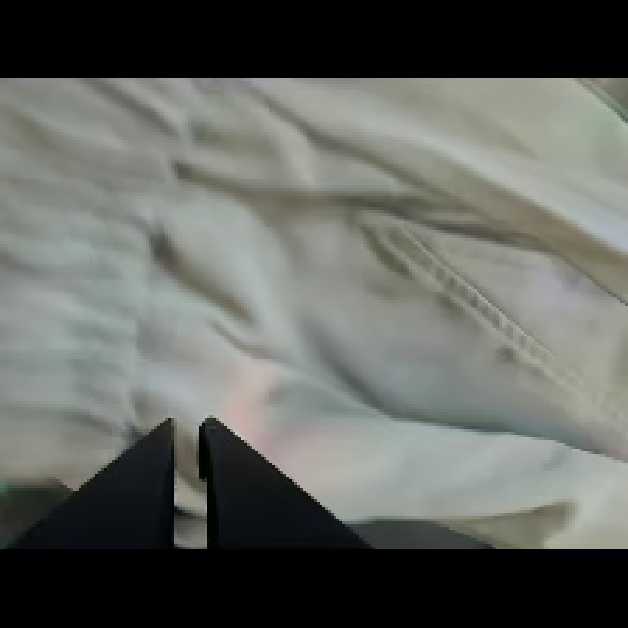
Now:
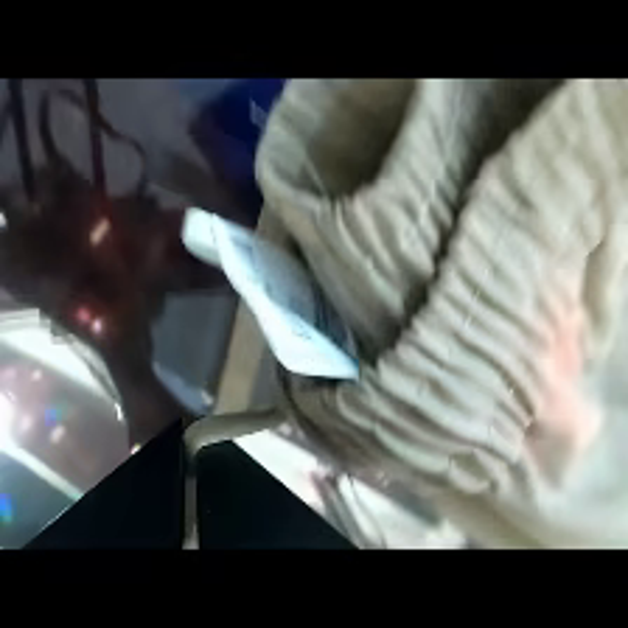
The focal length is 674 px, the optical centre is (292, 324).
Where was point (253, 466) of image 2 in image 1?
on the gripper
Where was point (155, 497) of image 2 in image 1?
on the gripper
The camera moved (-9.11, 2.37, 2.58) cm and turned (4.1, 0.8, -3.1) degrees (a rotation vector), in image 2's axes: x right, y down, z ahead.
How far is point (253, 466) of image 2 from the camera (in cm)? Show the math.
In image 1: it moves with the camera, so can't triangulate
Depth ≈ 13.1 cm
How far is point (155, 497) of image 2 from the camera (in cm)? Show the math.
In image 1: it moves with the camera, so can't triangulate
Depth ≈ 11.7 cm
